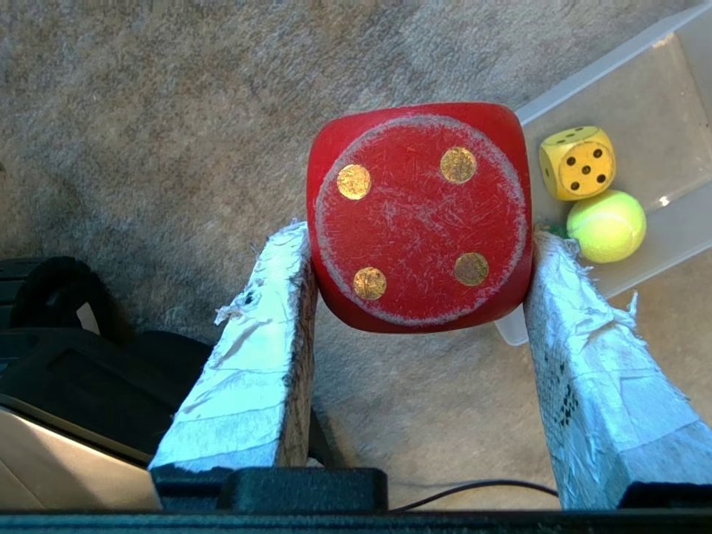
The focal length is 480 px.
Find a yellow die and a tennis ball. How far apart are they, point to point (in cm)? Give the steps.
Yellow die: at (575, 154), depth ≈ 38.8 cm
Tennis ball: at (605, 217), depth ≈ 40.6 cm
Offset across the image ≈ 5.9 cm
Depth offset = 40.6 − 38.8 = 1.8 cm
Total distance = √(offset across the image² + depth offset²) = √(5.9² + 1.8²) = 6.2 cm
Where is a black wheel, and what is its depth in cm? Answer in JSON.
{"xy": [29, 291], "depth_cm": 40.3}
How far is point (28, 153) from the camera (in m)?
0.447
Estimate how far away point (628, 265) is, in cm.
42.9
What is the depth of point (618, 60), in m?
0.356
